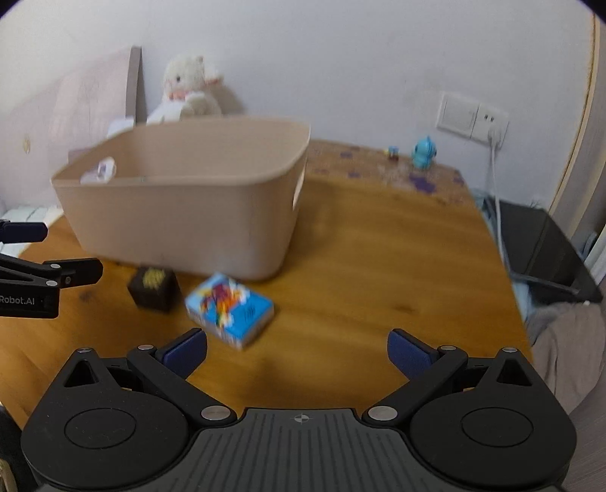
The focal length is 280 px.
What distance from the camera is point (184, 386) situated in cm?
6.7

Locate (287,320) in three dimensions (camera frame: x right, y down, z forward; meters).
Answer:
(-0.012, 0.049, 0.256)

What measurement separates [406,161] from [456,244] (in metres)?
0.295

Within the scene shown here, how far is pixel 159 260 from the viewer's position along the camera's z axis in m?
0.268

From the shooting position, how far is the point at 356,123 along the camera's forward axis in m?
0.588

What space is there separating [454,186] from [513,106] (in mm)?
276

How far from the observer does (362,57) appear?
1.568 feet

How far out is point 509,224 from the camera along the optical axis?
1.558 feet

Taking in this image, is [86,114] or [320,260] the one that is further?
[86,114]

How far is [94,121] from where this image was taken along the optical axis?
2.030 ft

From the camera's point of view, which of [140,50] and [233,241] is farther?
[140,50]

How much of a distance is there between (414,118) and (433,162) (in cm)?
11.6

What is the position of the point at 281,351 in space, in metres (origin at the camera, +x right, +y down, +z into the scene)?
(-0.016, 0.071, 0.232)

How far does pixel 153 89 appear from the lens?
614 mm

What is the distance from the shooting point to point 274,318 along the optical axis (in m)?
0.256

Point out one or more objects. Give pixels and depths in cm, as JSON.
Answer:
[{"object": "wall socket", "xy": [472, 119], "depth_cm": 49.0}, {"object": "blue box", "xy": [229, 309], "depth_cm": 23.4}]

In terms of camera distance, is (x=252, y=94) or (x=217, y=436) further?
(x=252, y=94)

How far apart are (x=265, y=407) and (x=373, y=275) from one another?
181 mm
